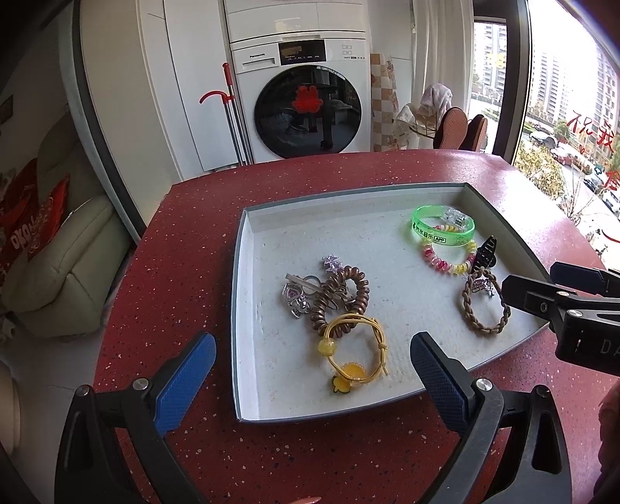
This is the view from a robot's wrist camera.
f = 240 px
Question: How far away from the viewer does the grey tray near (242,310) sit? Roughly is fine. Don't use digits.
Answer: Eighteen centimetres

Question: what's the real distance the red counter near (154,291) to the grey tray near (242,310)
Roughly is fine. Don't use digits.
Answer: Fourteen centimetres

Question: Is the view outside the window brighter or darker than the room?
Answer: Brighter than the room

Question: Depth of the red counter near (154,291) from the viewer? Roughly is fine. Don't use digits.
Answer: Twenty-three centimetres

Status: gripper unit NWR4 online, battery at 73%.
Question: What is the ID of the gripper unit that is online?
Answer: NWR4

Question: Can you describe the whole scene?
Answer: A speckled red table holds a white tray with several bracelets, hair ties and small trinkets, while black gripper parts with blue pads reach in from the edges. Behind the table is a white front-loading washing machine with a red decoration on its door. A sofa with red cushions is on the left, and a window on the right looks out on tall buildings and parked cars.

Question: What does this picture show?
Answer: A white tray of bracelets and hair ties sits on a speckled red table, with black gripper jaws with blue pads in the foreground.

